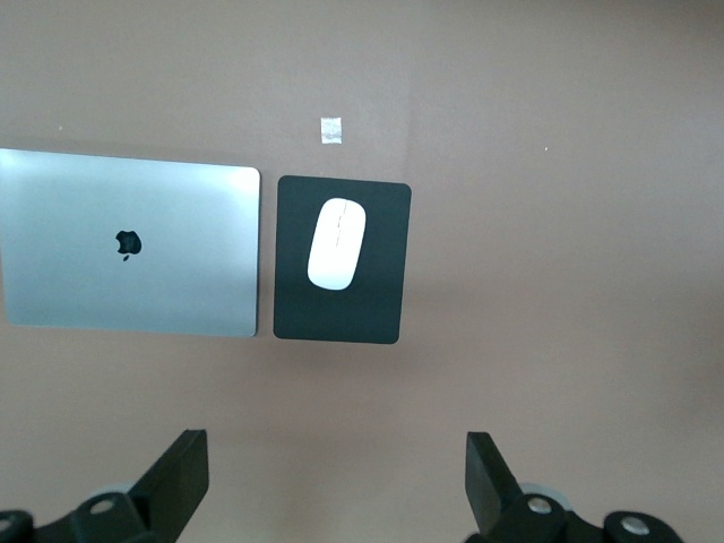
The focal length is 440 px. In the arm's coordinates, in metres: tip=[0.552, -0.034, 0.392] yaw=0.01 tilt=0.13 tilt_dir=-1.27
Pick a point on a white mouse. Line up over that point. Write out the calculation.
White mouse: pixel (337, 244)
Going straight down, the gripper lands at: (345, 261)
Gap right in the picture ~ -0.009 m
Gap up in the picture ~ 0.021 m
Picture right, in the arm's axes = (cos(yaw), sin(yaw)) = (cos(0.01), sin(0.01)) = (1.000, 0.010)
Picture up, in the arm's axes = (-sin(yaw), cos(yaw)) = (-0.010, 1.000)
Move = gap right * picture right + gap up * picture up = -0.009 * (1.000, 0.010) + 0.021 * (-0.010, 1.000) = (-0.009, 0.021) m
Goal = tip + move = (0.552, -0.034) + (-0.009, 0.021) = (0.543, -0.013) m
Length of the move = sqrt((-0.009)**2 + 0.021**2) = 0.023 m
Lined up before moving (within 0.02 m)? 0.023 >= 0.02, so no
